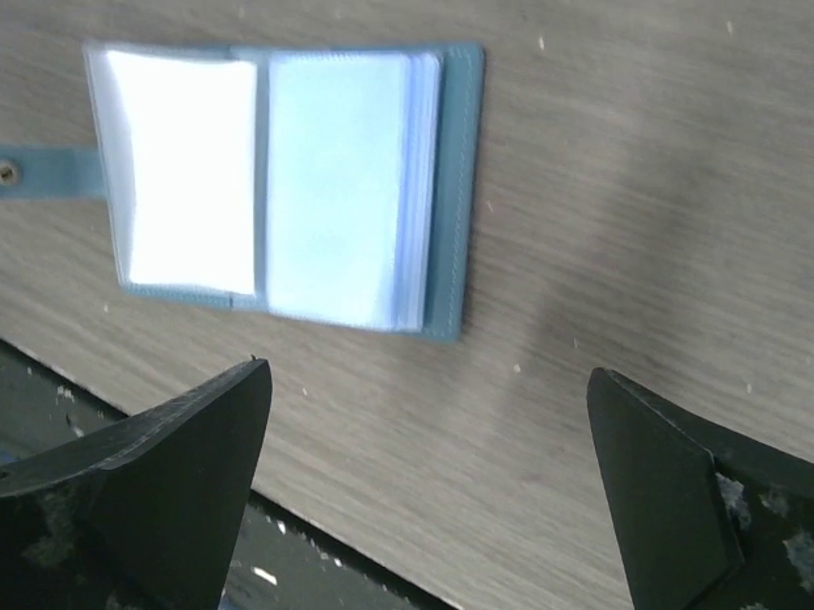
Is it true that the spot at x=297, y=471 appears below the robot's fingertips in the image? yes
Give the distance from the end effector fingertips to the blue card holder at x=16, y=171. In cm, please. 19.4
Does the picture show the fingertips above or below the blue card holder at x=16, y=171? below
